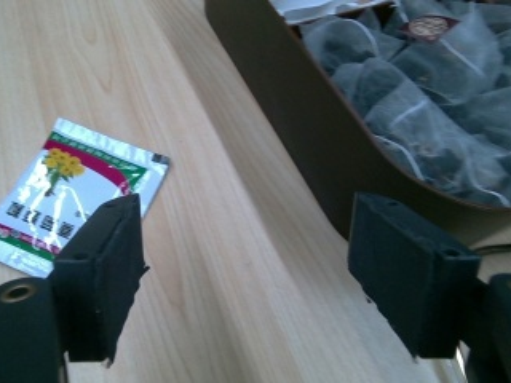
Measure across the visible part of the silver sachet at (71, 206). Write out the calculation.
True span ≈ 8.5 cm
Endpoints: (24, 272), (120, 141)
Span in the image = √((120 - 24)² + (272 - 141)²) = 162 px
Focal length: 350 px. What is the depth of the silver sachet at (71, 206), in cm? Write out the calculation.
Distance from the camera = focal length × true span / span in the image = 350 × 8.5 / 162 = 18.4 cm
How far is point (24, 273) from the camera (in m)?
0.164
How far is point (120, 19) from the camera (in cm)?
25.6
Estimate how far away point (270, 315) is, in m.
0.158
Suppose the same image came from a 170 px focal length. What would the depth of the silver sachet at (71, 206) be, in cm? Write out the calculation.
Distance from the camera = focal length × true span / span in the image = 170 × 8.5 / 162 = 8.9 cm
